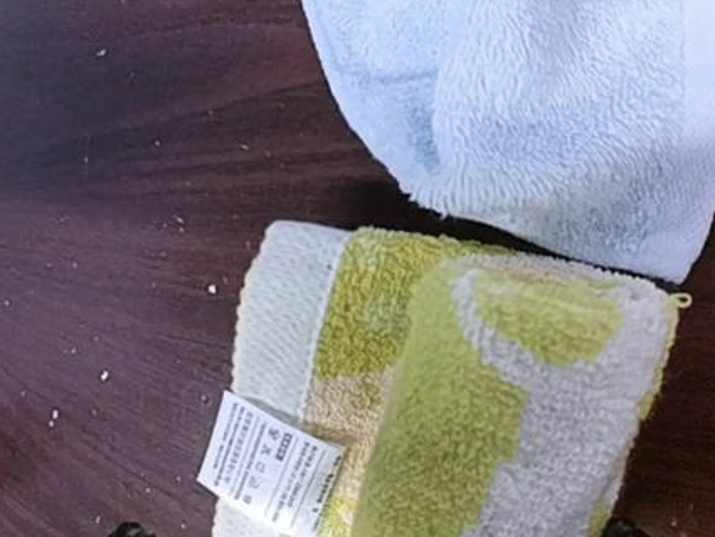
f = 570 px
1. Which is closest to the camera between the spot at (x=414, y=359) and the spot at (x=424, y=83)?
The spot at (x=414, y=359).
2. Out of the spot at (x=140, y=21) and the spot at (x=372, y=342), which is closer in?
The spot at (x=372, y=342).
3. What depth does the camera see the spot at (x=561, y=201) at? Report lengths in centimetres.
11.2 cm.
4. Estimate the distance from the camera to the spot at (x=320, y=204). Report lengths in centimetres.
15.8 cm.
